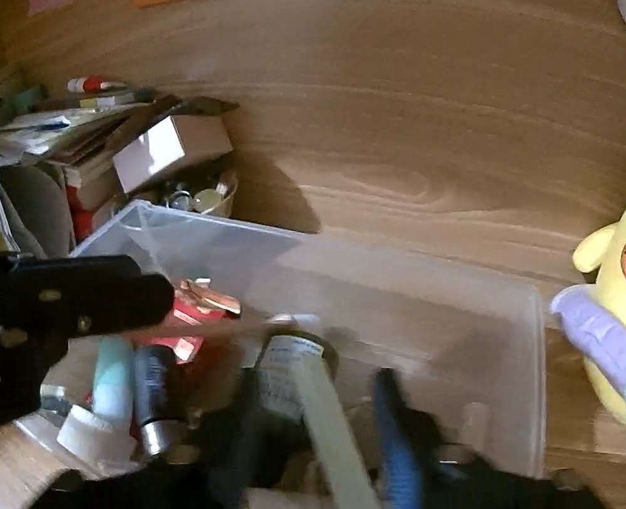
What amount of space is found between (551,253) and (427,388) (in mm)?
159

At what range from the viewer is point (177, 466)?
0.076 m

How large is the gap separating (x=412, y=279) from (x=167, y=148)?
193 mm

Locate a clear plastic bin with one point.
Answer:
(529, 371)

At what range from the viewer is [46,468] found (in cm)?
16.6

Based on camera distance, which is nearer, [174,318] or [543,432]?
[543,432]

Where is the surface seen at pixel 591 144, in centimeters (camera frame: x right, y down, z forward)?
(19.4, -8.1, 21.6)

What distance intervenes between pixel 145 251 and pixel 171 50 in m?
0.179

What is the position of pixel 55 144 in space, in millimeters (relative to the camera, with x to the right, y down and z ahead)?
(-182, -82, 226)

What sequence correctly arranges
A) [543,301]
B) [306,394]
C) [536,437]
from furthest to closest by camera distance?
[543,301], [306,394], [536,437]

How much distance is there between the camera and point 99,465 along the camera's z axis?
0.482ft

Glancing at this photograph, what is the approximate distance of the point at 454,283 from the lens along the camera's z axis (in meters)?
0.187

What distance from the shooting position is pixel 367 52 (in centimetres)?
24.5

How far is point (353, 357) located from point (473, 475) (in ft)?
0.535

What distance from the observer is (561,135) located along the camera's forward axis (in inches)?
8.76

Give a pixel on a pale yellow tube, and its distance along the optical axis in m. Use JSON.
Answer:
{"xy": [347, 466], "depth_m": 0.121}

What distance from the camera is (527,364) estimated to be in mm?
147

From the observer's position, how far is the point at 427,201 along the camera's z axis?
0.294 m

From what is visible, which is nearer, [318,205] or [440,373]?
[440,373]
